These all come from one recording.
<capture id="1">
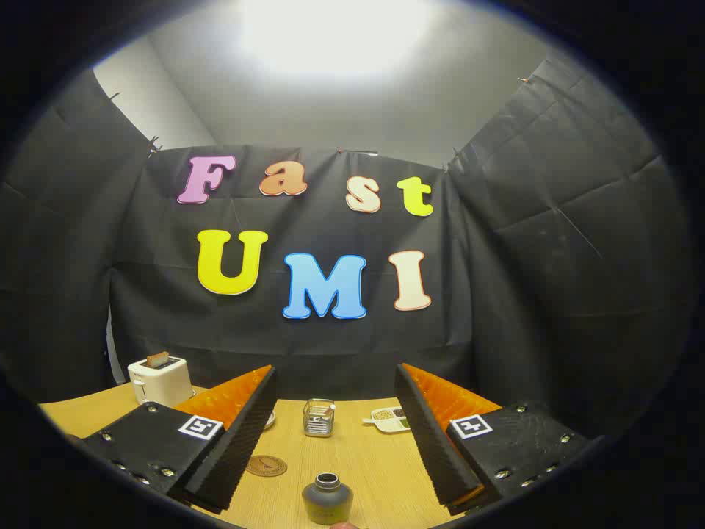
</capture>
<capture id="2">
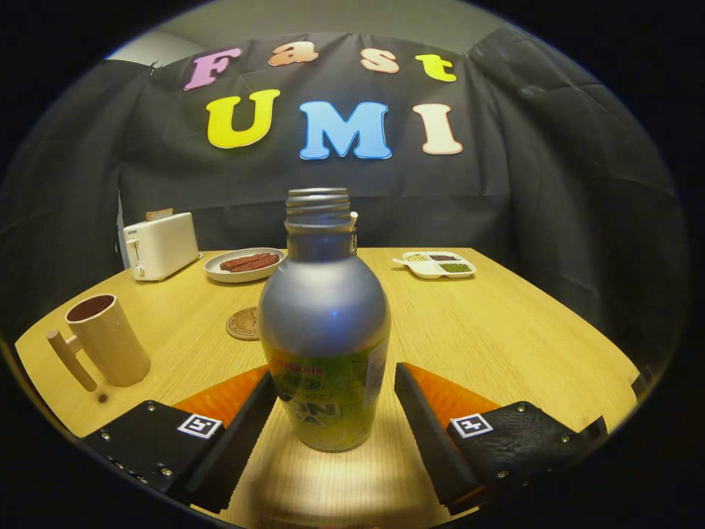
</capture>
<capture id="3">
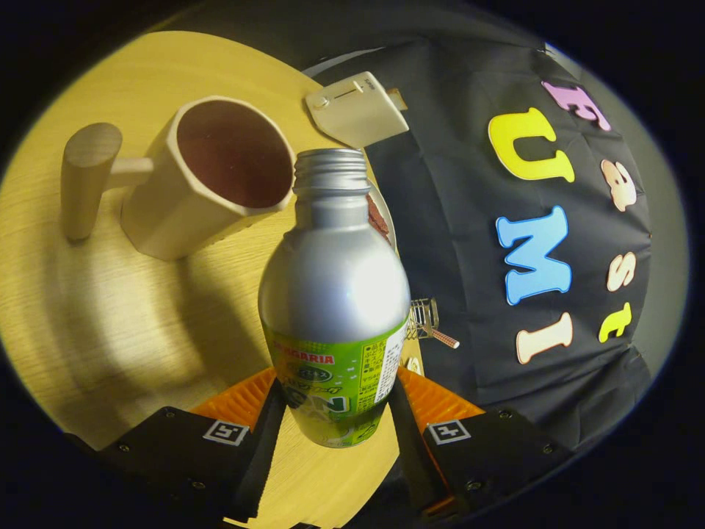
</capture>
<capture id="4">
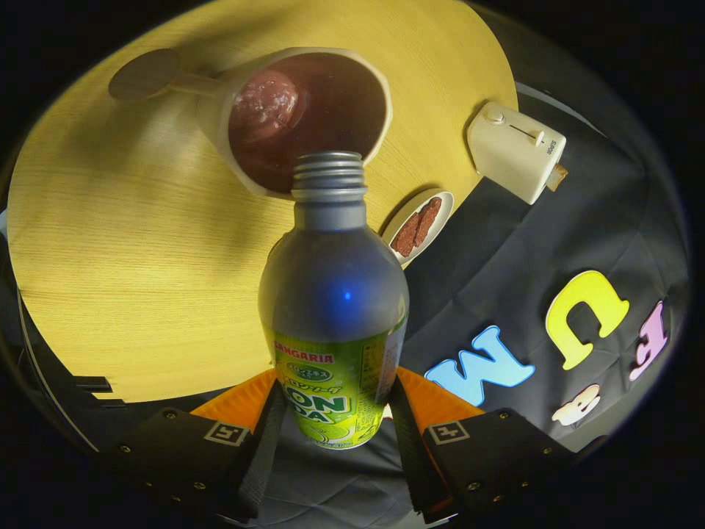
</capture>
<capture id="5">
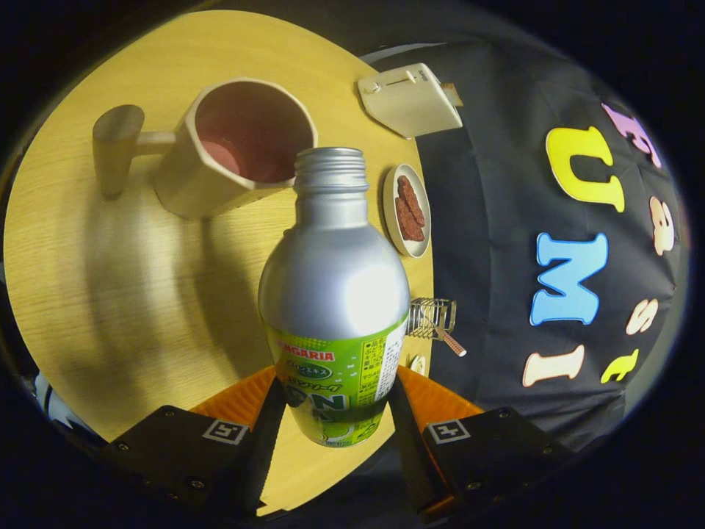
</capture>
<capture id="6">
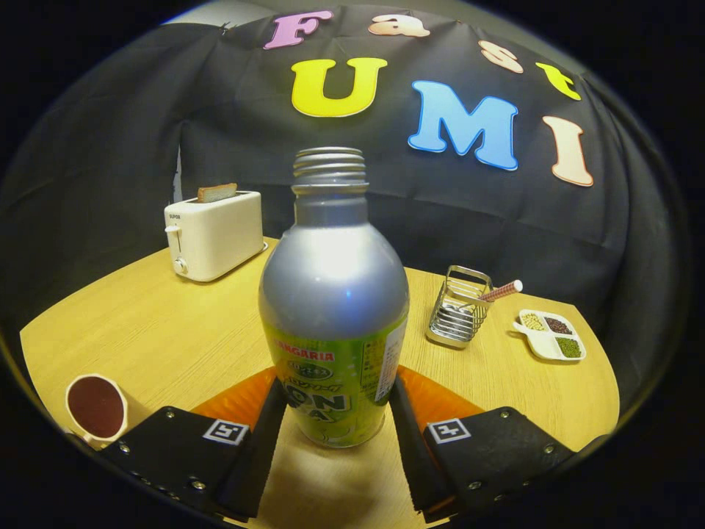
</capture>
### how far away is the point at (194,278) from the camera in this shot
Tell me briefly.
The depth is 0.399 meters.

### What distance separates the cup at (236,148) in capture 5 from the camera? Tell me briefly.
Its depth is about 0.186 meters.

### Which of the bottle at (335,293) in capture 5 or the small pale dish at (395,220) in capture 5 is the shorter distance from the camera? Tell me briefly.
That would be the bottle.

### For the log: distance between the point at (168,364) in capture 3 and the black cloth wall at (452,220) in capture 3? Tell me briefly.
Around 0.783 meters, point to point.

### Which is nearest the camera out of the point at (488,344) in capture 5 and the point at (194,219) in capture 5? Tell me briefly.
The point at (194,219) in capture 5.

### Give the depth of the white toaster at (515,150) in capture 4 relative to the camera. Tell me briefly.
Its depth is about 0.277 meters.

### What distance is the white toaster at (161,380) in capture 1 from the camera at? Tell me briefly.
0.433 meters.

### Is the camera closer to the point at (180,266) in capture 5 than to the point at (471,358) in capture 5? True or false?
true

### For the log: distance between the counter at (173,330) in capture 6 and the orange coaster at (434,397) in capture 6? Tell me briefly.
That's roughly 0.367 meters.

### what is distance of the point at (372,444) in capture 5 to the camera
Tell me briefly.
It's 0.428 meters away.

